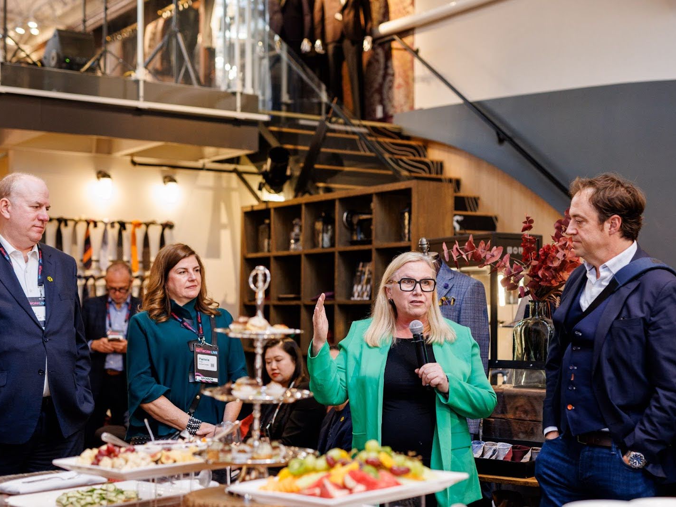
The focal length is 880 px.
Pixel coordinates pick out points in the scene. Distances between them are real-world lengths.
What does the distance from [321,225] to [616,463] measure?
5.36 metres

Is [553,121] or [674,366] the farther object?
[553,121]

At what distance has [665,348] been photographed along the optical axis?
2661mm

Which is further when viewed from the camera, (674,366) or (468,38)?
(468,38)

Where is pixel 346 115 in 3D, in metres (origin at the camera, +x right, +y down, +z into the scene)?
(0.07, -1.27, 8.14)

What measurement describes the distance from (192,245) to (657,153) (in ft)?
15.9

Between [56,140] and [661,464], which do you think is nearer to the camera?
[661,464]

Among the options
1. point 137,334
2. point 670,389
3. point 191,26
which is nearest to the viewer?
point 670,389

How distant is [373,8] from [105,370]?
6.29m

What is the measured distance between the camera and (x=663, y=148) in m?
7.17

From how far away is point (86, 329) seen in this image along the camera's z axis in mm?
6716

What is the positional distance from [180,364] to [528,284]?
1565 mm

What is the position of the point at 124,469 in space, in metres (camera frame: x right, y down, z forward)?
(-0.55, 0.55, 2.27)

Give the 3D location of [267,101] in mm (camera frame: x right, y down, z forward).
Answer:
(-679, -1453, 8475)

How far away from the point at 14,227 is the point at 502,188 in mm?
6178

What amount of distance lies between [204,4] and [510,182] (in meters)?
3.37

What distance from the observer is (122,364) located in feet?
22.2

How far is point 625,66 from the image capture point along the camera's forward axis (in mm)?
7751

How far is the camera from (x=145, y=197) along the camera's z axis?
30.4 feet

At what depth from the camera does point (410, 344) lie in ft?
9.94

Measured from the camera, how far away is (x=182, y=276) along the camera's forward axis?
3650 mm

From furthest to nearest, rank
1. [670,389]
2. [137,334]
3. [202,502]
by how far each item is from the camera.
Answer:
1. [137,334]
2. [670,389]
3. [202,502]

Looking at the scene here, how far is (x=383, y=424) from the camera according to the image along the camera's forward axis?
2.93m
